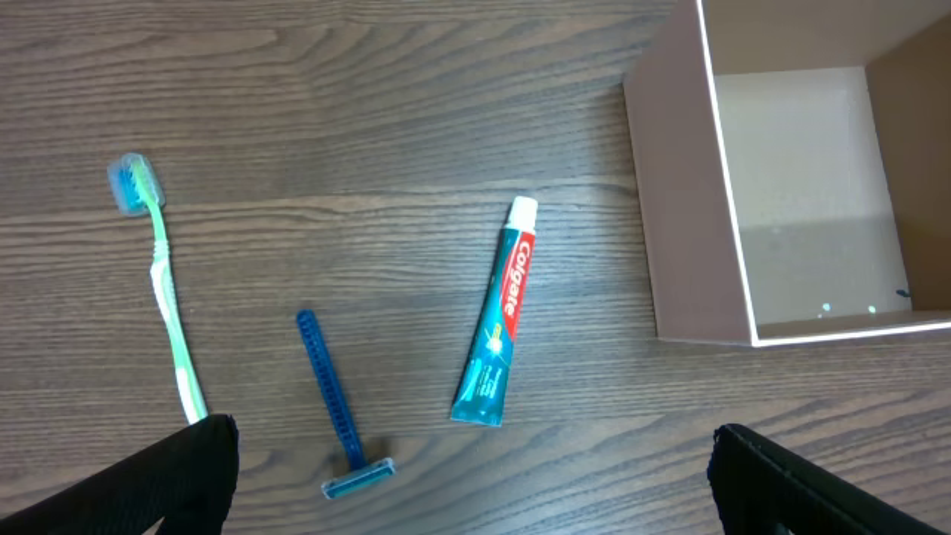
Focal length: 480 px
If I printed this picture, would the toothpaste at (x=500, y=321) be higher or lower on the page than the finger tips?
higher
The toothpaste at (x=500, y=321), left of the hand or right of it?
right
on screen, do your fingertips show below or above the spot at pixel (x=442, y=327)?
below
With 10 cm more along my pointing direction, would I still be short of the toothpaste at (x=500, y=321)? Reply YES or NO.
YES
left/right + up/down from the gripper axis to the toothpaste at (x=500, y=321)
1.5 cm to the right, 9.0 cm down
